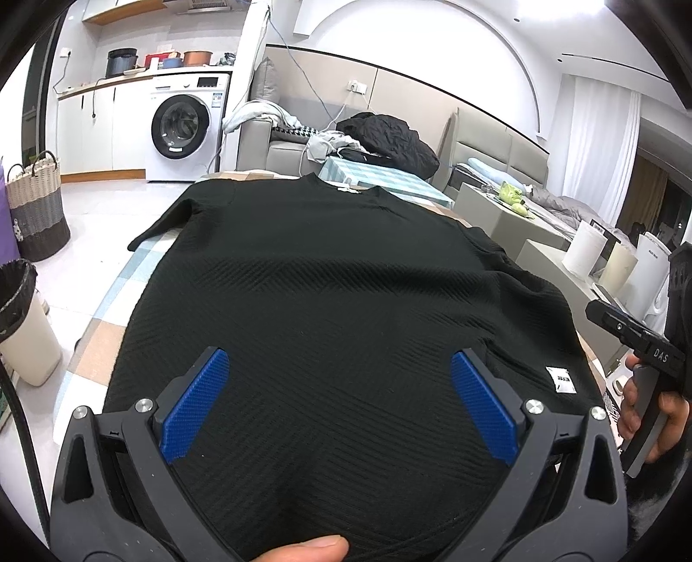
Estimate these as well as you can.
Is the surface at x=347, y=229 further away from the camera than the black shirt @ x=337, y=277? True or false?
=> True
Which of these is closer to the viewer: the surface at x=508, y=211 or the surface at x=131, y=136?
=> It looks like the surface at x=508, y=211 is nearer.
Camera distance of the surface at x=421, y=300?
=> About 0.376 m from the camera.
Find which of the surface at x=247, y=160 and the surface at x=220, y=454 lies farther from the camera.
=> It would be the surface at x=247, y=160.
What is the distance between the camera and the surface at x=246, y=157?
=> 1.807 m from the camera.
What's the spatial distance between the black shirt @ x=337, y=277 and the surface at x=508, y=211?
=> Somewhere around 1.107 m.
